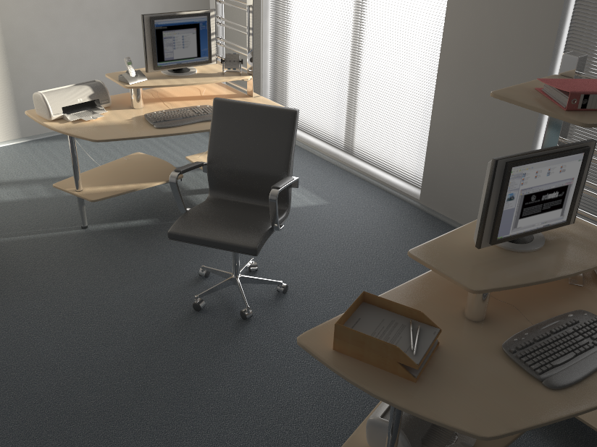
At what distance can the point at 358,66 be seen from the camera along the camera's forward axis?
496cm

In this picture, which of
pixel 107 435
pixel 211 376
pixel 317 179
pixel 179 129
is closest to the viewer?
pixel 107 435

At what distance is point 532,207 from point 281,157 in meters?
1.45

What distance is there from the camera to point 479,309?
236 cm

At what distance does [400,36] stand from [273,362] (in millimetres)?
2547

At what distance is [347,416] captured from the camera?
116 inches

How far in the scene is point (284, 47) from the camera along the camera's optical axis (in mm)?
5614

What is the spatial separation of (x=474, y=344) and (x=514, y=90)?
985 mm

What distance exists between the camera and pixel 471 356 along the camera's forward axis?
7.28 ft

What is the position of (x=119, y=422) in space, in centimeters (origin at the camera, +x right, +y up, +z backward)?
(-79, -88, -287)

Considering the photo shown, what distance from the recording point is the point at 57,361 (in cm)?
320

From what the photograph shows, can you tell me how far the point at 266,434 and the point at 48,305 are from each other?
5.01 ft

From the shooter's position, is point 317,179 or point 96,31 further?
point 96,31

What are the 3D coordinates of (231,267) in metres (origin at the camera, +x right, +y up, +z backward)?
(-0.41, -0.27, -3.98)

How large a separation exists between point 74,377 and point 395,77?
2985 mm

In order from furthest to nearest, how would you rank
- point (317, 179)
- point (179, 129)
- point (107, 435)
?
point (317, 179)
point (179, 129)
point (107, 435)

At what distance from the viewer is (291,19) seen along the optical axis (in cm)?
542

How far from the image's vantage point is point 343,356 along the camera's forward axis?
2.20m

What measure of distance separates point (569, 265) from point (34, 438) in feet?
7.62

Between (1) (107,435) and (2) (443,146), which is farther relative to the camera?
(2) (443,146)

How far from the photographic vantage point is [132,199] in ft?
15.5

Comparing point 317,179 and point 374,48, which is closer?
point 374,48

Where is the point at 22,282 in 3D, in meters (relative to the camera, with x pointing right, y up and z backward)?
(-1.59, -0.34, -3.77)
